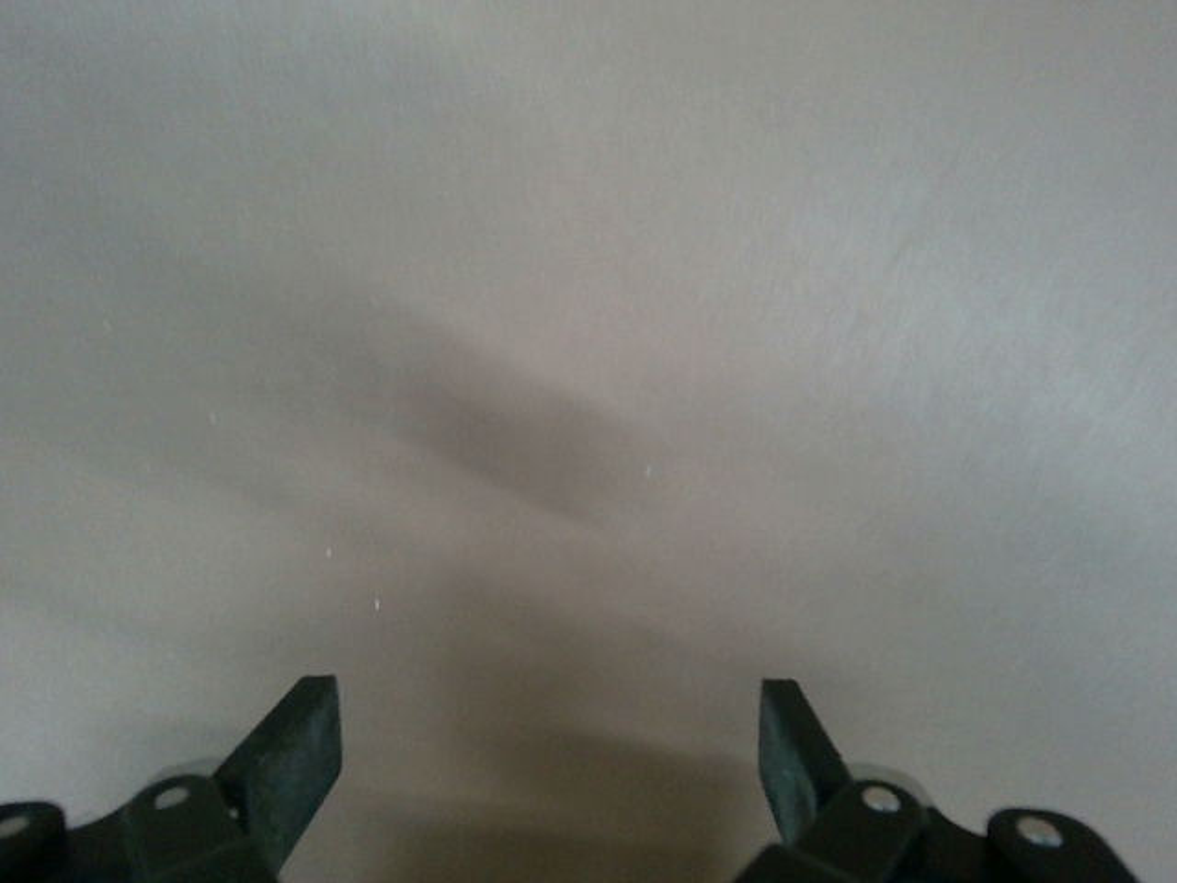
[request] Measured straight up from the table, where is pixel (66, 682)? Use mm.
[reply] 0
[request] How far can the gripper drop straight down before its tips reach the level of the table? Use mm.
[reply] 89
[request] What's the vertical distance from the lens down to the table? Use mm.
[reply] 224
